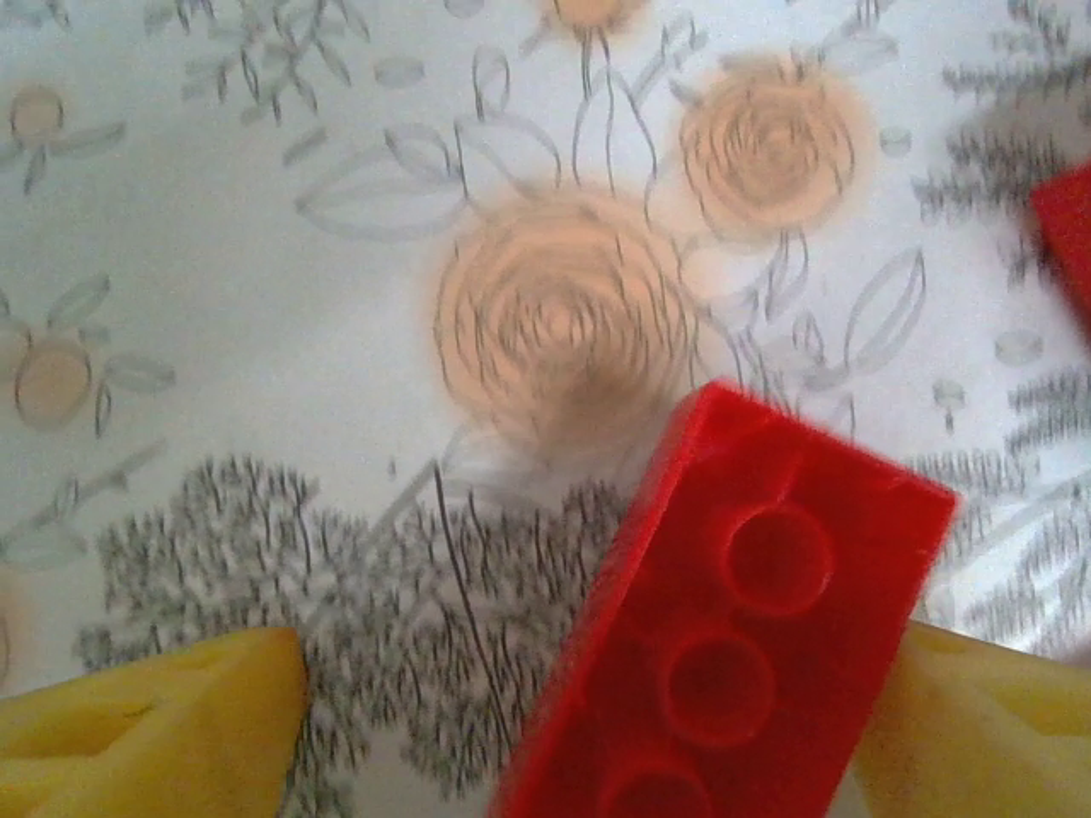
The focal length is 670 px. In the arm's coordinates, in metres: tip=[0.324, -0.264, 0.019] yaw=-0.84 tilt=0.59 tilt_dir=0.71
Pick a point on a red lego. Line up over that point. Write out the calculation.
Red lego: pixel (733, 614)
Where the gripper would land: (564, 652)
Error right in the image ≈ 0.019 m
Error up in the image ≈ 0.009 m
Image right, in the arm's axes = (cos(yaw), sin(yaw)) = (cos(-0.84), sin(-0.84)) = (0.667, -0.745)
Image up, in the arm's axes = (-sin(yaw), cos(yaw)) = (0.745, 0.667)
Move = error right * image right + error up * image up = 0.019 * (0.667, -0.745) + 0.009 * (0.745, 0.667) = (0.019, -0.008) m
Goal = tip + move = (0.324, -0.264) + (0.019, -0.008) = (0.343, -0.272) m
Distance to move = sqrt(0.019^2 + (-0.008)^2) = 0.021 m
Already lined up (within 0.02 m)? 0.021 >= 0.02, so no
